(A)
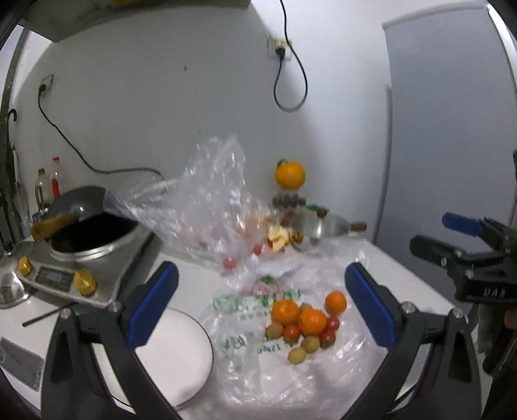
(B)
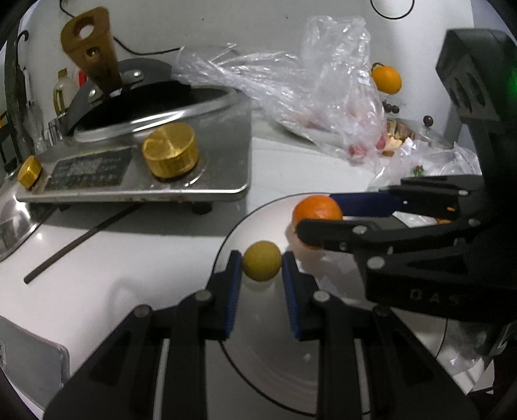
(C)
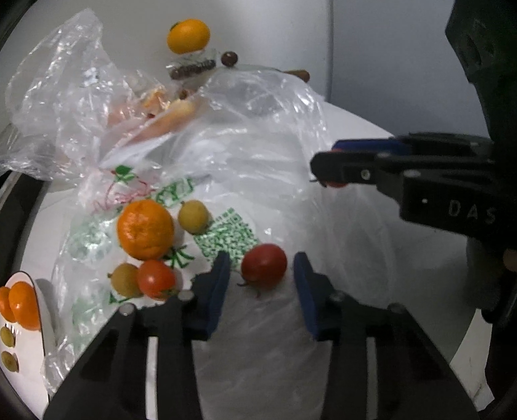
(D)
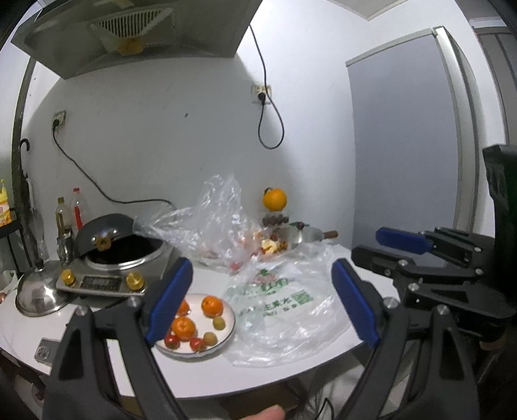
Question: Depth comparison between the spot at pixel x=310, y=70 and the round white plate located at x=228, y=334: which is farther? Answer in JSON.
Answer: {"value": "spot at pixel x=310, y=70"}

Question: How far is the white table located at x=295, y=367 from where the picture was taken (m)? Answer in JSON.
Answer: {"value_m": 0.250}

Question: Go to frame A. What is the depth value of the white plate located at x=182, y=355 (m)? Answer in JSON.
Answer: {"value_m": 0.212}

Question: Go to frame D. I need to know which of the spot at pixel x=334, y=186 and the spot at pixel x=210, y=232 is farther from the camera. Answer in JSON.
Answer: {"value": "spot at pixel x=334, y=186"}

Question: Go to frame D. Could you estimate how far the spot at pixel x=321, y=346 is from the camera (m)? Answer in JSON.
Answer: {"value_m": 0.284}

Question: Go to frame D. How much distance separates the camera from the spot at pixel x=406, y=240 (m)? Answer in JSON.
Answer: {"value_m": 0.125}

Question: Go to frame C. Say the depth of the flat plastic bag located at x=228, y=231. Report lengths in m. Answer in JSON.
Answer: {"value_m": 0.156}

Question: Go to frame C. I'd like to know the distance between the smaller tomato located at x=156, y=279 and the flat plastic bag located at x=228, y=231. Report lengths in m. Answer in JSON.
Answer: {"value_m": 0.068}

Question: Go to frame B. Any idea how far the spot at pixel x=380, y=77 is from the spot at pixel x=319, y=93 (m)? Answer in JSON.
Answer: {"value_m": 0.326}

